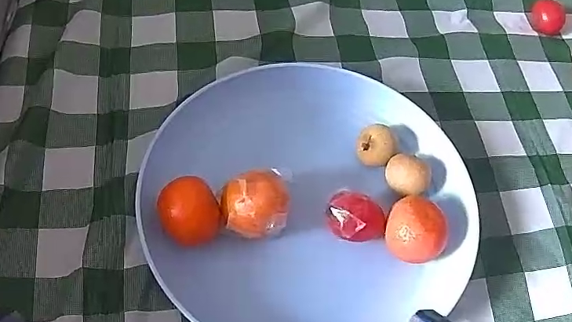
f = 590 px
From the camera's view, the red ball at (547, 16) is on which side of the red fruit at (355, 217): left or right? -> right
To start with the leftmost of the two items in the image, which should the arm pick up, the orange ball at (416, 232) or the red ball at (547, 16)? -> the orange ball
Hit the orange ball at (416, 232) sideways toward the nearest side edge of the frame. Which way is that, right or left? -> right
